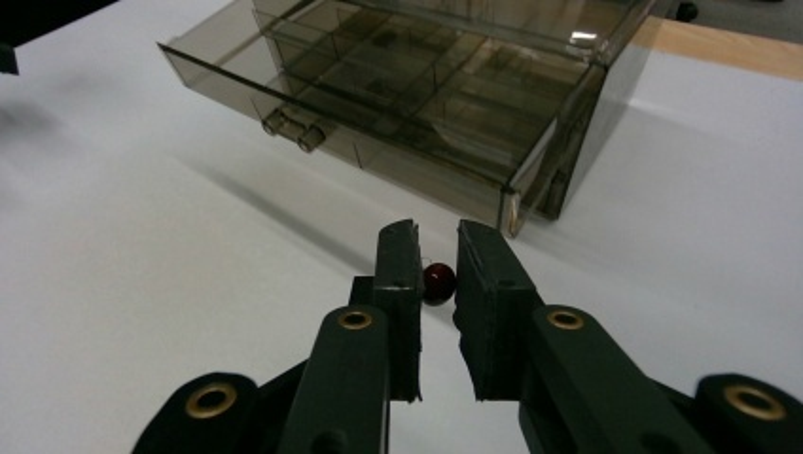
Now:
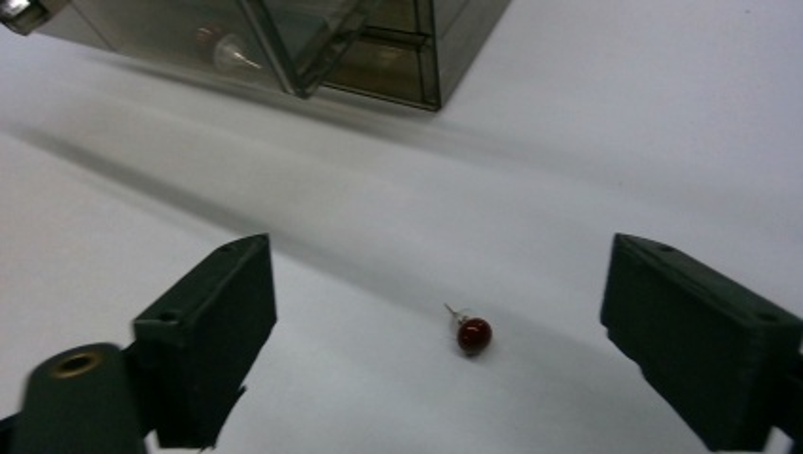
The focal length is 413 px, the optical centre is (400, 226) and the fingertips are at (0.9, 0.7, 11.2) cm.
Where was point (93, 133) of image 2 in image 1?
[274, 187]
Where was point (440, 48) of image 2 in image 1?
[571, 182]
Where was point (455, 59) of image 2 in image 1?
[574, 186]
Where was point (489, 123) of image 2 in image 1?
[594, 237]
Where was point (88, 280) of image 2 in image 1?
[284, 311]
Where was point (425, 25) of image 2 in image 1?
[565, 168]
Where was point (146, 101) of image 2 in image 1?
[315, 167]
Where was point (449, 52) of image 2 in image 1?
[574, 182]
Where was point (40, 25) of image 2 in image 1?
[319, 144]
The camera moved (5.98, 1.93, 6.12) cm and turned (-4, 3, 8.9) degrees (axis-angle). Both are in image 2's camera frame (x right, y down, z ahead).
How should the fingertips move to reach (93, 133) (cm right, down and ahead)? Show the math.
Match in image 1: (274, 187)
Lens distortion: small
With the camera's turn undone = (274, 187) rotated by (4, -3, -8.9) degrees = (242, 179)
Parallax in x = 242 - 93 = 149 px
Pixels from centre = 242 - 400 = -158 px
Depth = (focal length * move right - pixels from centre * move ahead) / parallax = (413 * 5.98 - (-158) * 6.12) / 149 = (2469.74 - (-966.96)) / 149 = 3436.7 / 149 = 23.1 cm
Right of the camera: about -17.4 cm
Down from the camera: about -5.3 cm
From the fingertips = (right, down, depth) - fingertips = (-17.4, -5.3, 23.1) - (0.9, 0.7, 11.2) = (-18.3, -6.0, 11.9) cm
Would the fingertips close on that exact spot? no
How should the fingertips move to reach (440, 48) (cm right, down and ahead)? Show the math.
Match in image 1: (571, 182)
Lens distortion: small
With the camera's turn undone = (571, 182) rotated by (4, -3, -8.9) degrees = (537, 130)
Parallax in x = 537 - 440 = 97 px
Pixels from centre = 537 - 400 = 137 px
Depth = (focal length * move right - pixels from centre * move ahead) / parallax = (413 * 5.98 - 137 * 6.12) / 97 = (2469.74 - 838.44) / 97 = 1631.3 / 97 = 16.8 cm
Right of the camera = (x - centre x) * depth / focal length = (440 - 400) * 16.8 / 413 = 1.6 cm
Down from the camera = (y - centre y) * depth / focal length = (48 - 226) * 16.8 / 413 = -7.2 cm
From the fingertips = (right, down, depth) - fingertips = (1.6, -7.2, 16.8) - (0.9, 0.7, 11.2) = (0.7, -7.9, 5.6) cm
Would the fingertips close on that exact spot? no
